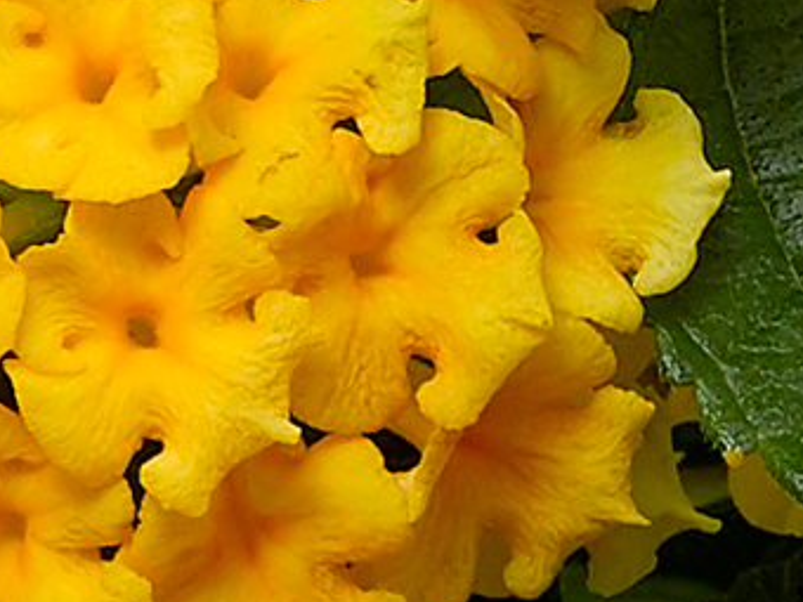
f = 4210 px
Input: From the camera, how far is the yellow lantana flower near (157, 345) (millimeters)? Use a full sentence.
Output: Measured from the camera, the yellow lantana flower near (157, 345) is 148 millimeters away.
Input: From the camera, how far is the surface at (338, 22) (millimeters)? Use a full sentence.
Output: Measured from the camera, the surface at (338, 22) is 147 millimeters away.
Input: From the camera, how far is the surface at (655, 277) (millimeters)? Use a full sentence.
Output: Measured from the camera, the surface at (655, 277) is 153 millimeters away.
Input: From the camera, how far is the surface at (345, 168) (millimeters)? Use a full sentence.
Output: Measured from the camera, the surface at (345, 168) is 147 millimeters away.
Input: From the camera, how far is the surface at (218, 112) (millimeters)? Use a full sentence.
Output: Measured from the camera, the surface at (218, 112) is 147 millimeters away.
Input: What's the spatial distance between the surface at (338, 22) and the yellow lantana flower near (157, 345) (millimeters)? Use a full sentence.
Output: The distance from the surface at (338, 22) to the yellow lantana flower near (157, 345) is 13 millimeters.
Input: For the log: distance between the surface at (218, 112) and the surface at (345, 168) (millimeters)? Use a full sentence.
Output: The distance of the surface at (218, 112) from the surface at (345, 168) is about 5 millimeters.
